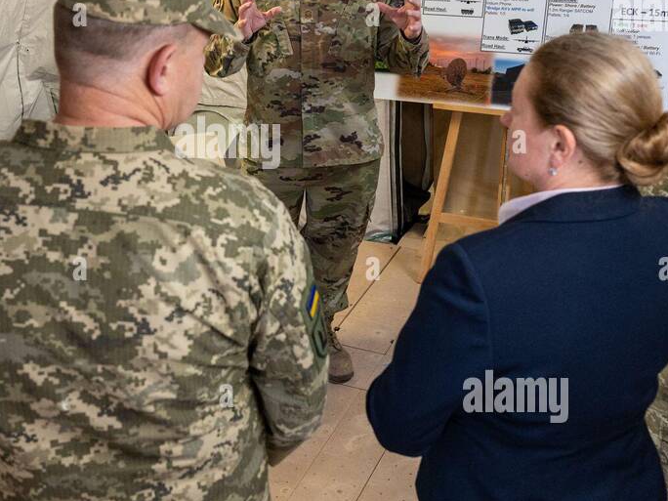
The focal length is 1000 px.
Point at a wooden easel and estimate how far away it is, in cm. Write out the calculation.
Location: (447, 176)
Endpoints: (419, 281), (468, 104)
Size in pixels = √((468 − 419)² + (281 − 104)²) = 184 px
Physical size ≈ 69.1 cm
Depth = focal length × physical size ÷ size in pixels = 1000 × 69.1 ÷ 184 = 375.5 cm
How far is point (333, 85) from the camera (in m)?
3.02
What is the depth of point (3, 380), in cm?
136.1
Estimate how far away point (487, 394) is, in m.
1.41
